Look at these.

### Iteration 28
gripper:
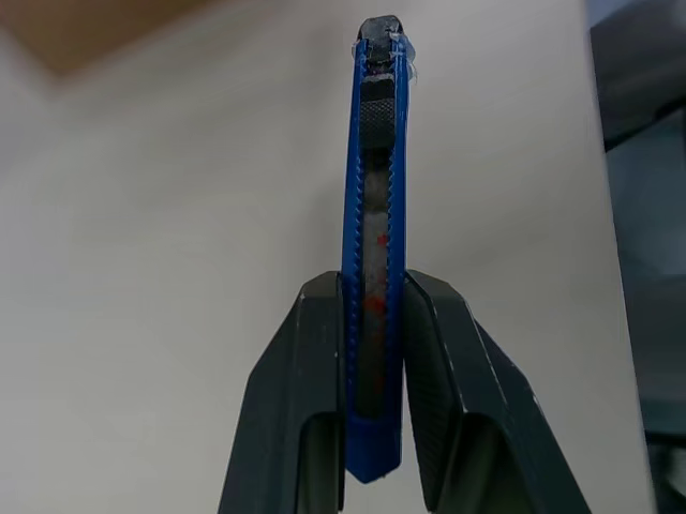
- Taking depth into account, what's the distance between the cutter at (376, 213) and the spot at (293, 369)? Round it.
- Looks like 5 centimetres.
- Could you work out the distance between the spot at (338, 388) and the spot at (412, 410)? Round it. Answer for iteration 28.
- Straight line: 2 centimetres.

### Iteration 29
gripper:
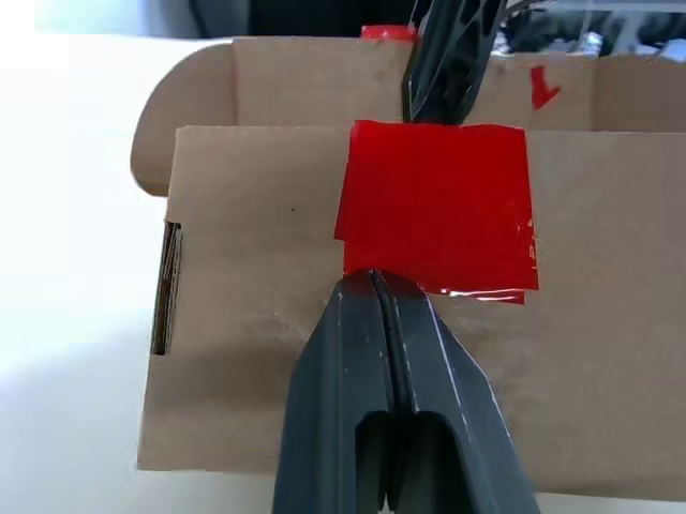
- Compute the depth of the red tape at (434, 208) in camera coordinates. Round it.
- Somewhere near 10 centimetres.
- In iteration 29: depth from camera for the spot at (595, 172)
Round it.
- Approximately 11 centimetres.
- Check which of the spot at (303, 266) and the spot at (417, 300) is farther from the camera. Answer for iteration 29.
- The spot at (303, 266), by depth.
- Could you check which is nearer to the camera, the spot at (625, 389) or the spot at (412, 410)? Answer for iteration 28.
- Pretty sure it's the spot at (412, 410).
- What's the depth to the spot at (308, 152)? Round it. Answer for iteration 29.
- About 11 centimetres.
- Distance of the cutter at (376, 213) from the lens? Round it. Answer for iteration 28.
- 10 centimetres from the camera.
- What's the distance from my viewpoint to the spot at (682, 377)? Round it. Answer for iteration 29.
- Looks like 9 centimetres.
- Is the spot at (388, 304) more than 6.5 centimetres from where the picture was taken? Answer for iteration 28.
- Yes.
